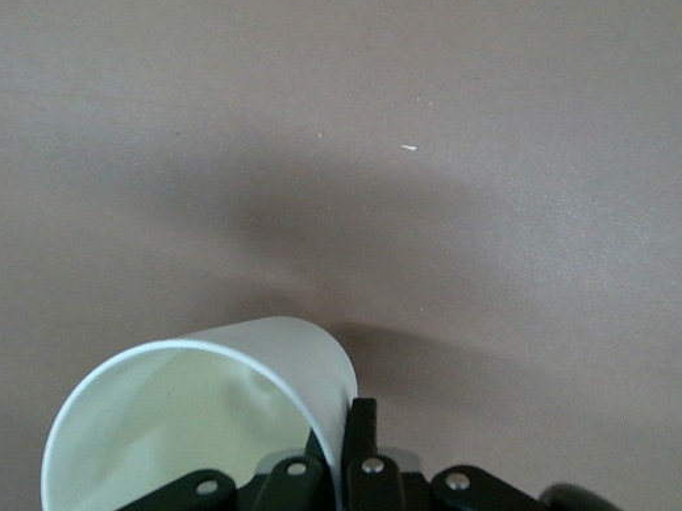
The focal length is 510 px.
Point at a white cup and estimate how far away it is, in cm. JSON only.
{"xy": [223, 398], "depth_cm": 19.6}
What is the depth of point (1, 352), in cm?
23.9
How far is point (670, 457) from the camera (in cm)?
21.3
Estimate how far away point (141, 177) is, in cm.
22.9
